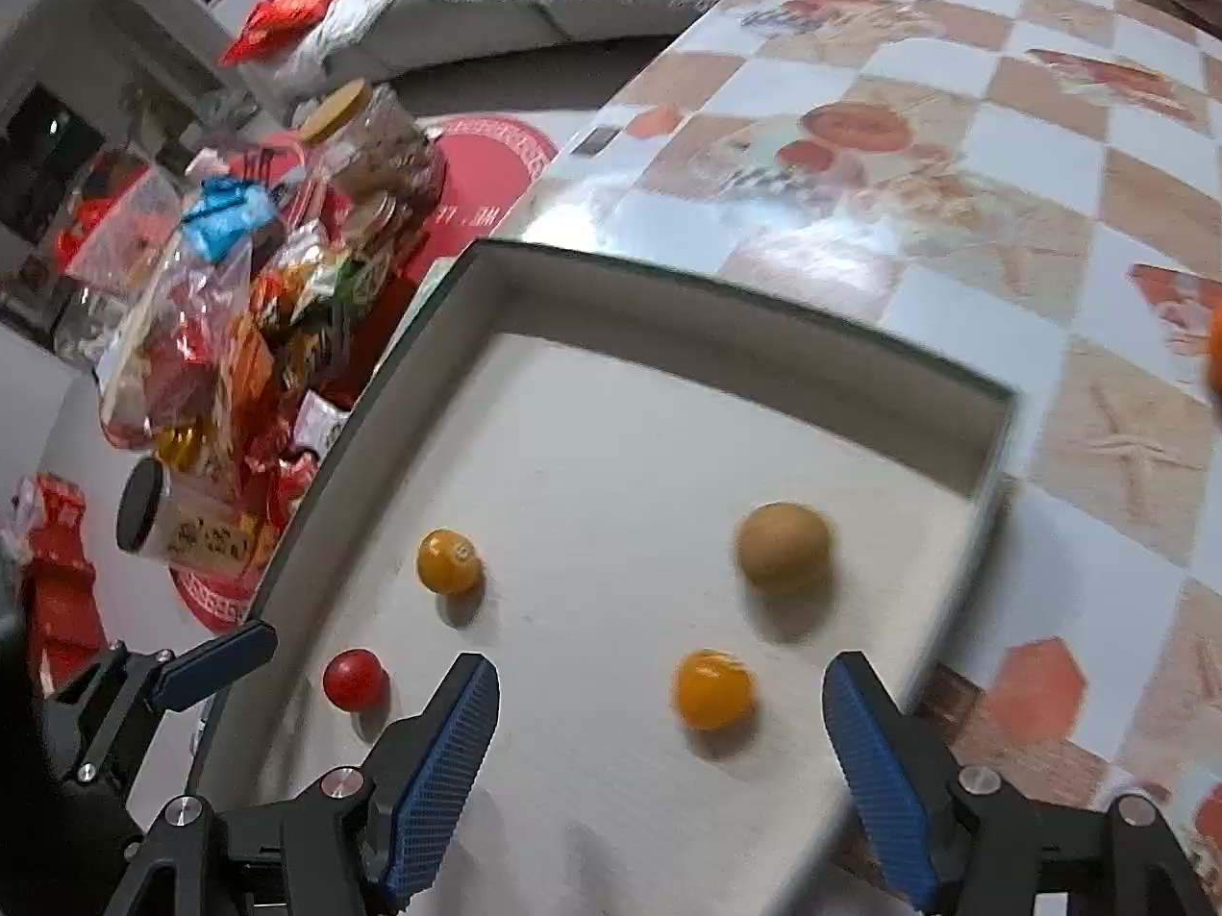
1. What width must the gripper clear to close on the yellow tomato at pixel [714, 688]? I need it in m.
0.023 metres
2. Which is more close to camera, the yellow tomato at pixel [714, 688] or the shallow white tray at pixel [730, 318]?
the yellow tomato
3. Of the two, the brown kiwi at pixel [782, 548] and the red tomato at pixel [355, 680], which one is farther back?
the red tomato
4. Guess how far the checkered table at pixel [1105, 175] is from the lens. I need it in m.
0.173 metres
